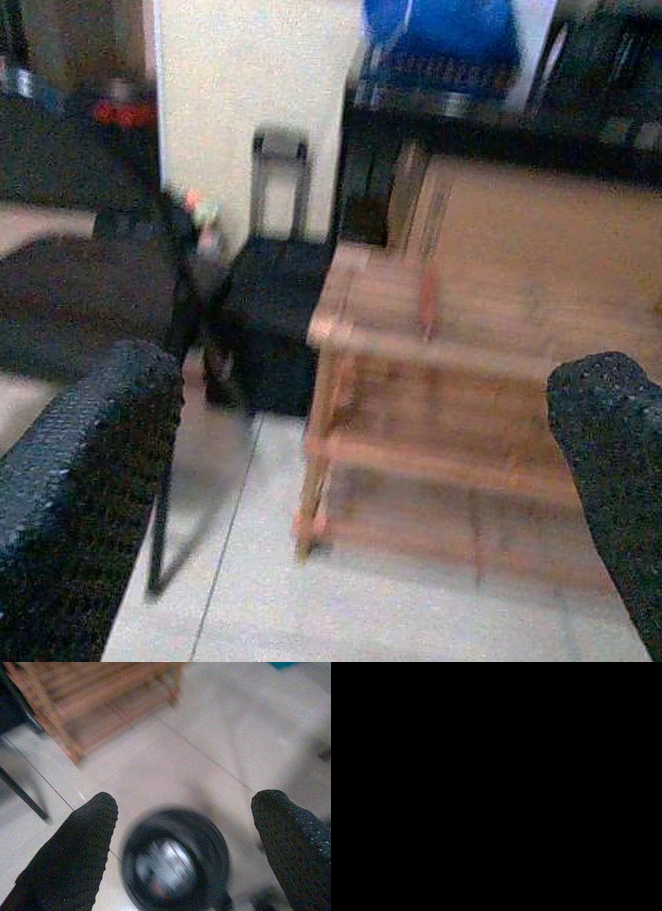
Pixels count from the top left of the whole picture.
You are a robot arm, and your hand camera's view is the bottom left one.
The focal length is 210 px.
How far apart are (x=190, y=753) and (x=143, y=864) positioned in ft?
1.591

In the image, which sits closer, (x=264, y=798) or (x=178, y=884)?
(x=264, y=798)

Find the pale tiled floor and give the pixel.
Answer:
(227, 729)

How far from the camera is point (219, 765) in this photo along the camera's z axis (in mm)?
888

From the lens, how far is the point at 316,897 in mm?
61

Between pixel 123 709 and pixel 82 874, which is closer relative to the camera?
pixel 82 874

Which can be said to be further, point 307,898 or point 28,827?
point 28,827

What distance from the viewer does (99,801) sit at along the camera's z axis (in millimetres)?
91

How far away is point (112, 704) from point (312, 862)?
0.988 m

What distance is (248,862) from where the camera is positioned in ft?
2.385

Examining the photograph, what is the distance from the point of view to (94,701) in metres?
0.631

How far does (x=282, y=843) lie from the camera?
76mm

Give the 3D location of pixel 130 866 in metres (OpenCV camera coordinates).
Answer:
(-0.098, 0.214, 0.565)

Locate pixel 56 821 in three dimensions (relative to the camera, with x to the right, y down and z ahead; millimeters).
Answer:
(-372, 118, 711)

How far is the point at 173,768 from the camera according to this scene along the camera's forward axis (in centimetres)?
85.6

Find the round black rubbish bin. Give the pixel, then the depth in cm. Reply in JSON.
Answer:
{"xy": [175, 862], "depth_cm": 68.4}

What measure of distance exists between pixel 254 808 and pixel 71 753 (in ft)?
2.426

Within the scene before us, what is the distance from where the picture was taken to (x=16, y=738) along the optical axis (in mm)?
835

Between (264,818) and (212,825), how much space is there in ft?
1.496
